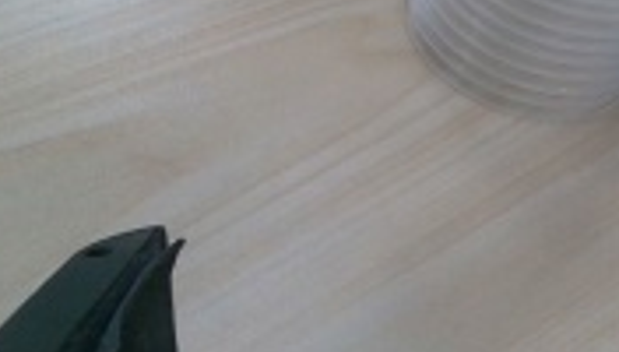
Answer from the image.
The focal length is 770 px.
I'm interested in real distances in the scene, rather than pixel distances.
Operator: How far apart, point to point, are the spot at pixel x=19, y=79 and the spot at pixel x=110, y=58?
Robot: 22 millimeters
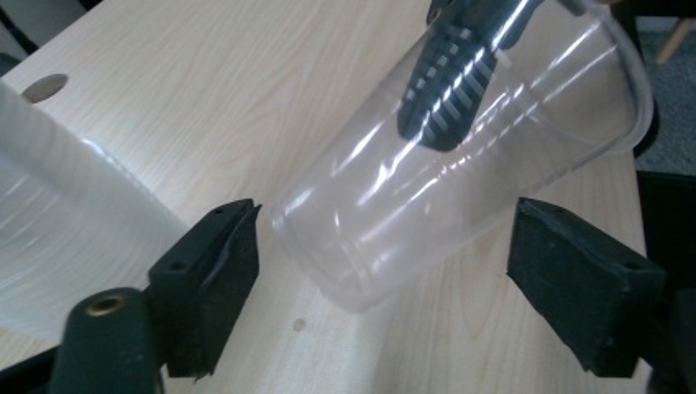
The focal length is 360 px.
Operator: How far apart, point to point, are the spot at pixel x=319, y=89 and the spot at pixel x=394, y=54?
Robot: 70 millimeters
